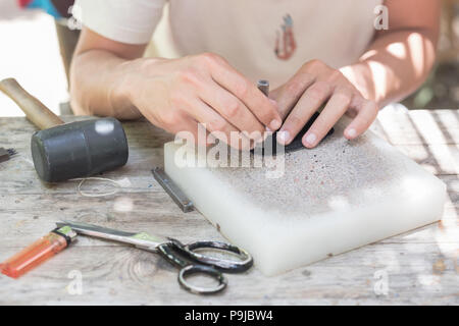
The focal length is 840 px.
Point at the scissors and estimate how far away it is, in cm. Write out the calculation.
Pixel: (179, 254)
Edge pixels: (56, 223), (248, 268)
Size in the image = √((248 - 56)² + (268 - 223)²) = 197 px
Actual size ≈ 20.0 cm
Distance = focal length · actual size / size in the image = 840 · 20.0 / 197 = 85.3 cm
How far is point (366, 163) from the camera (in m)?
0.950
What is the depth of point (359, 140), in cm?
100.2
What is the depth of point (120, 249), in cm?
88.5
